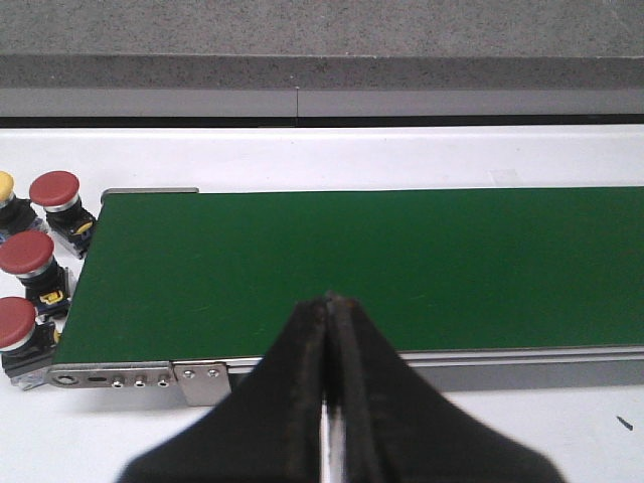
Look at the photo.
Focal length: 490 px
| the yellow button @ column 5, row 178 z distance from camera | 16.0in. |
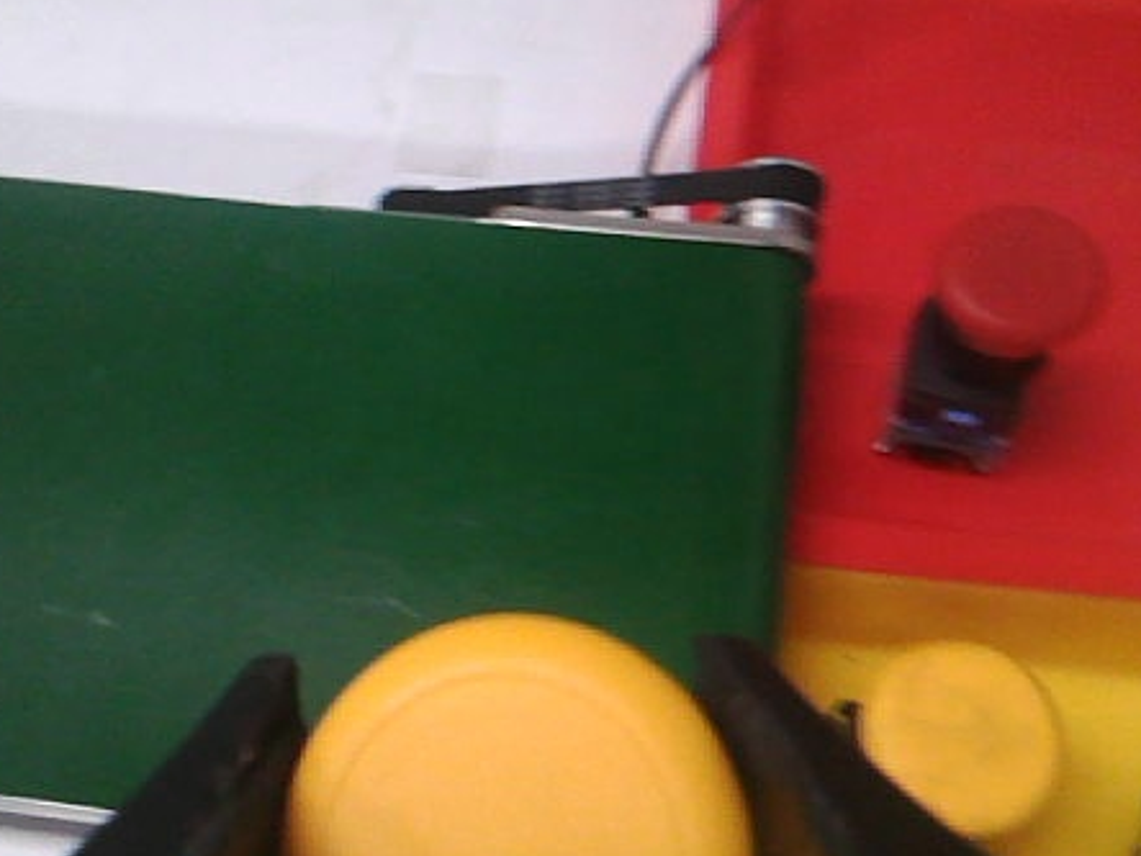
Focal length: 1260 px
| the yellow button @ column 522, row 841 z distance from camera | 3.7in. |
